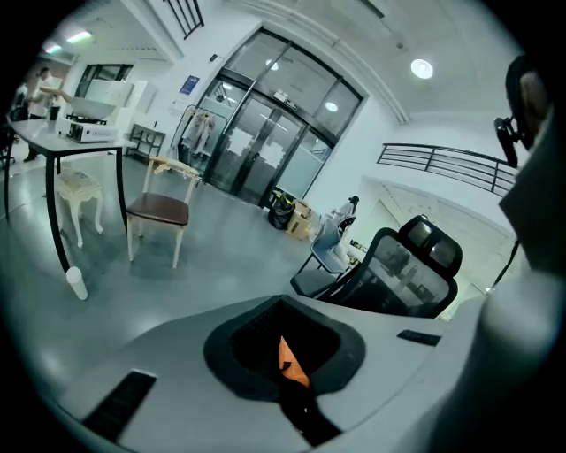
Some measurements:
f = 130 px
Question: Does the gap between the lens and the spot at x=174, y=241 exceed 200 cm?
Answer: No

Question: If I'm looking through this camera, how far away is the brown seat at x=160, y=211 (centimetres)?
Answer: Its depth is about 64.6 cm.

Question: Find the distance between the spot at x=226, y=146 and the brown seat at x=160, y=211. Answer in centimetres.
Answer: Estimated: 270.2 cm.

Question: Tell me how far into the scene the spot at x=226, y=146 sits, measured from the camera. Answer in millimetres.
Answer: About 2668 mm.

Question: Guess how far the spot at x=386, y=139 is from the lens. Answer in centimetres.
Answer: 296.7 cm from the camera.

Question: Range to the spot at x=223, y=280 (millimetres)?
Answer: Close to 992 mm.

